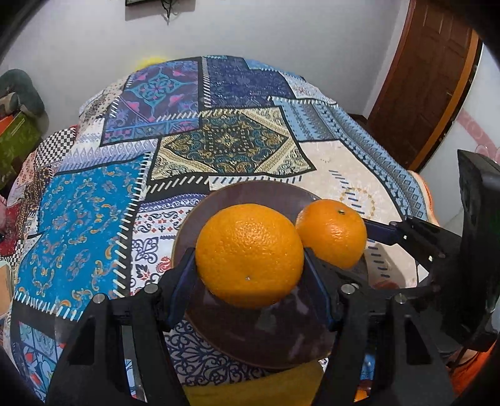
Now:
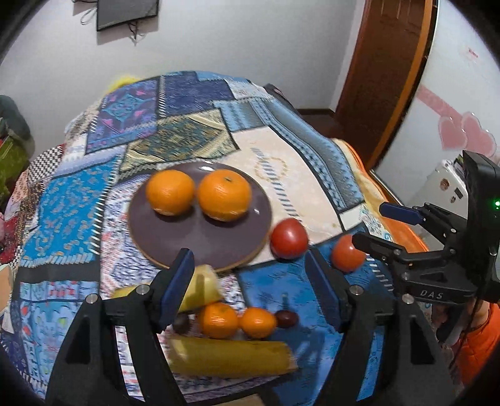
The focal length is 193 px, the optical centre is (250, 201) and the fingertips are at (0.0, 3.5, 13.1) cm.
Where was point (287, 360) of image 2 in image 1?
out of view
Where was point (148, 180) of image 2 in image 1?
[203, 207]
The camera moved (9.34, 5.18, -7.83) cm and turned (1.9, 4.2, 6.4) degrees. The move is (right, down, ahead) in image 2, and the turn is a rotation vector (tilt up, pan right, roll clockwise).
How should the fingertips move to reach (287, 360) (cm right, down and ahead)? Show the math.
In image 1: out of view, so can't triangulate
Depth ~ 12.3 cm
Right of the camera ~ 3.2 cm
Down from the camera ~ 13.9 cm
From the fingertips = (right, down, depth) - fingertips = (3.2, 13.9, 12.3) - (0.0, 3.5, 13.1) = (3.2, 10.4, -0.8) cm
Is that point where the fingertips would close? no
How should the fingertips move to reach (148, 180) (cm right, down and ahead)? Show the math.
In image 1: (203, 207)
Lens distortion: too large to triangulate
Depth ~ 25.9 cm
Right of the camera ~ -15.3 cm
Down from the camera ~ -3.3 cm
From the fingertips = (right, down, depth) - fingertips = (-15.3, -3.3, 25.9) - (0.0, 3.5, 13.1) = (-15.3, -6.8, 12.8) cm
Is that point where the fingertips would close? no
